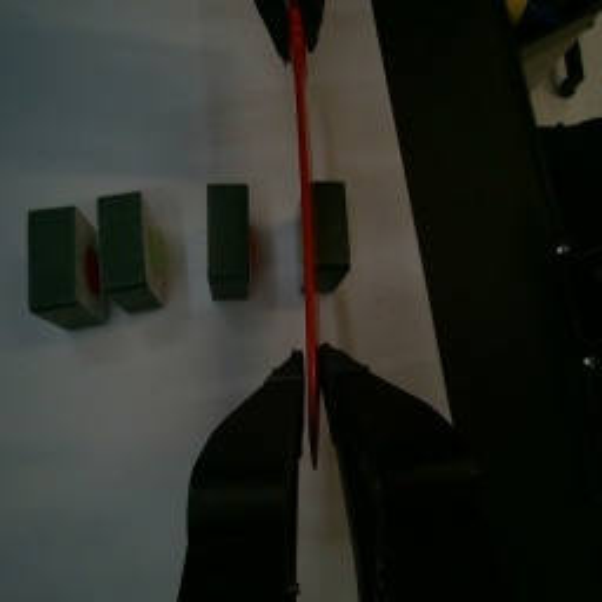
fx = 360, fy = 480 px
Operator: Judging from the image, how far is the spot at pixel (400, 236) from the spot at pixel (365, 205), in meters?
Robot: roughly 0.023 meters
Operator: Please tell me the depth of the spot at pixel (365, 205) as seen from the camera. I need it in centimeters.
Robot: roughly 19.9 centimeters
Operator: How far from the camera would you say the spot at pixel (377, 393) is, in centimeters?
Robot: roughly 9.6 centimeters
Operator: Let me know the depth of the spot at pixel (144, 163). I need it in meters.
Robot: roughly 0.187 meters
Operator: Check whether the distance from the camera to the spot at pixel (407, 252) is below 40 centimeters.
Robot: yes
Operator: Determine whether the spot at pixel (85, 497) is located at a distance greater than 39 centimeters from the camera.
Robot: no
